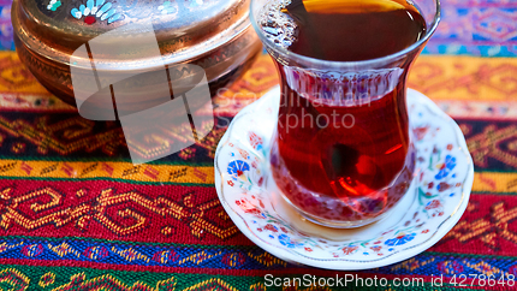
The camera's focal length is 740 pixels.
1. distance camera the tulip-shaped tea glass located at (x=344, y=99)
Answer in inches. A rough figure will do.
The camera is 10 in from the tulip-shaped tea glass located at (x=344, y=99).
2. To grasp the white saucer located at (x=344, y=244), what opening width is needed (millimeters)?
About 97 mm across.
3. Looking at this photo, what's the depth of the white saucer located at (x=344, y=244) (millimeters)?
Roughly 267 mm from the viewpoint.
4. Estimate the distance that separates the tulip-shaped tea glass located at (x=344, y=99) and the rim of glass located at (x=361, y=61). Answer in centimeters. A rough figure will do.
Looks like 2 cm.
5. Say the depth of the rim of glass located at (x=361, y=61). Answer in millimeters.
Close to 234 mm.
